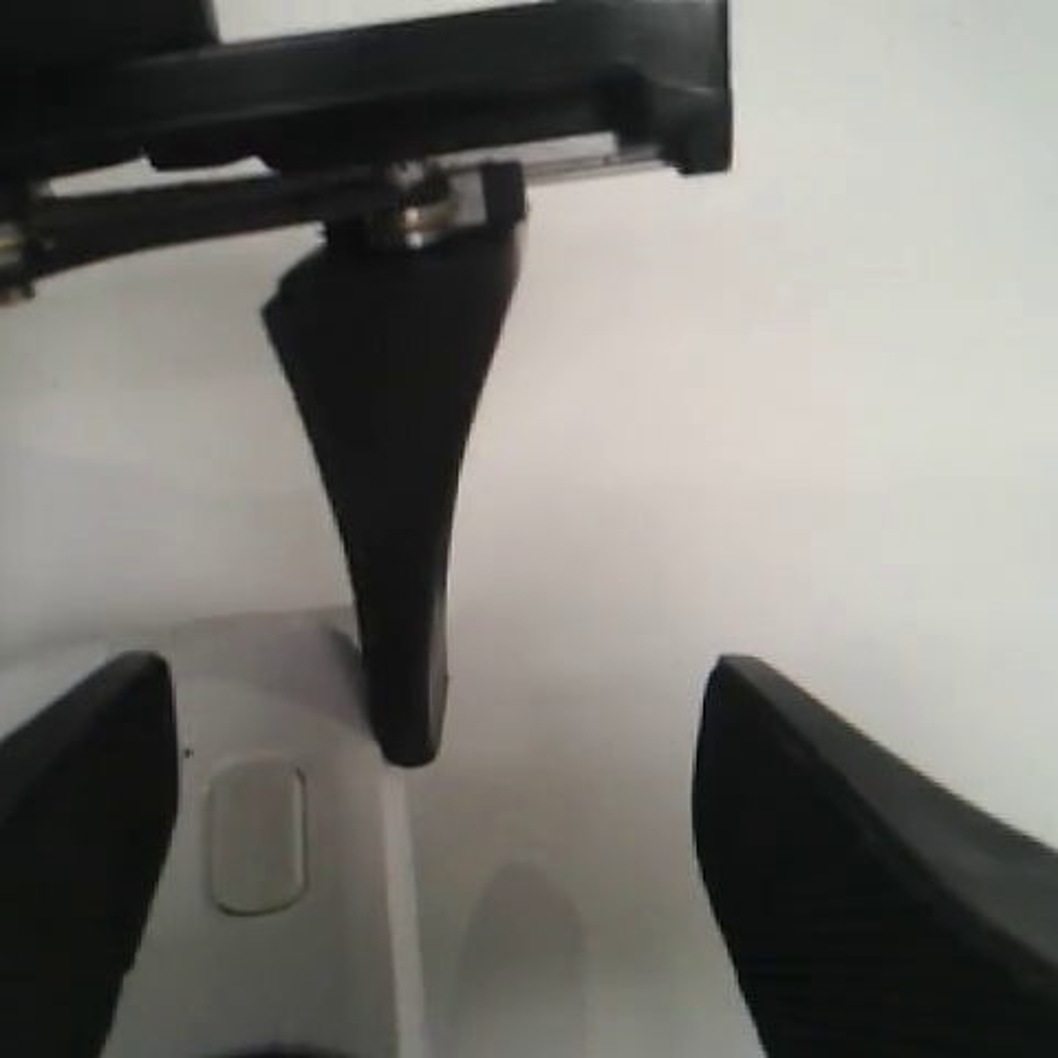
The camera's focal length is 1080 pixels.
In the real world, how long is the end switch, in metres? Answer in a sentence. In real life, the end switch is about 0.019 m long.
What distance separates the end switch from the camera, in metres? Answer in a sentence. In camera coordinates, the end switch has a depth of 0.137 m.
Measure the width of the end switch from the image. In metres, please. Answer in a sentence. The physical width of the end switch comes out to 0.013 m.
